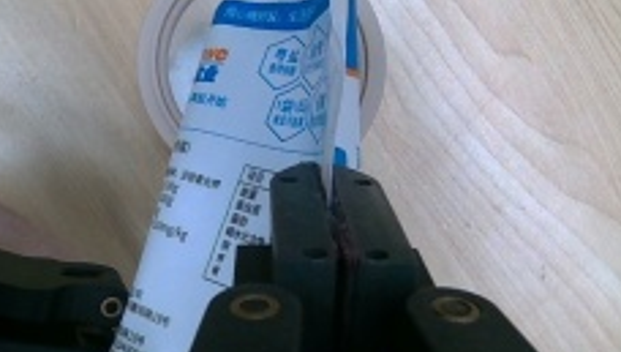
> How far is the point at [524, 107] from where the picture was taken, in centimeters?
29.9
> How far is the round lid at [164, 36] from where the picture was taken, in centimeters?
18.3
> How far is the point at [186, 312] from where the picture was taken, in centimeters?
12.1
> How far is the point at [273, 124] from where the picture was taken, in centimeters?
14.2
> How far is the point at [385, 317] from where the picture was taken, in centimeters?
8.2
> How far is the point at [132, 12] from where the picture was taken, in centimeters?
27.1
